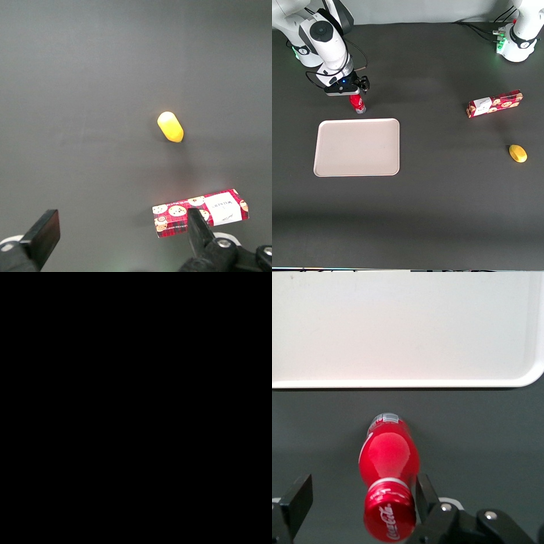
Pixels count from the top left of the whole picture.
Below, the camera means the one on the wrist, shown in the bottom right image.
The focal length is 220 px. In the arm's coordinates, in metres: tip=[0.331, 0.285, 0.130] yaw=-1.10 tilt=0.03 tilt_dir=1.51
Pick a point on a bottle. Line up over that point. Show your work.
Bottle: pixel (389, 460)
Where the gripper would land: (362, 474)
Error right in the picture ~ 0.021 m
Error up in the picture ~ 0.012 m
Picture right, in the arm's axes = (cos(yaw), sin(yaw)) = (cos(-1.10), sin(-1.10)) = (0.454, -0.891)
Picture up, in the arm's axes = (-sin(yaw), cos(yaw)) = (0.891, 0.454)
Move = error right * picture right + error up * picture up = 0.021 * (0.454, -0.891) + 0.012 * (0.891, 0.454) = (0.020, -0.013) m
Target = tip + move = (0.331, 0.285) + (0.020, -0.013) = (0.351, 0.272) m
Distance to move = sqrt(0.020**2 + (-0.013)**2) = 0.024 m
Already lined up (within 0.02 m)? 0.024 >= 0.02, so no
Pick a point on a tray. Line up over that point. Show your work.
Tray: pixel (390, 323)
Where the gripper would land: (362, 474)
Error right in the picture ~ 0.027 m
Error up in the picture ~ 0.139 m
Picture right, in the arm's axes = (cos(yaw), sin(yaw)) = (cos(-1.10), sin(-1.10)) = (0.454, -0.891)
Picture up, in the arm's axes = (-sin(yaw), cos(yaw)) = (0.891, 0.454)
Move = error right * picture right + error up * picture up = 0.027 * (0.454, -0.891) + 0.139 * (0.891, 0.454) = (0.136, 0.039) m
Target = tip + move = (0.331, 0.285) + (0.136, 0.039) = (0.467, 0.324) m
Distance to move = sqrt(0.136**2 + 0.039**2) = 0.141 m
Already lined up (within 0.02 m)? 0.141 >= 0.02, so no
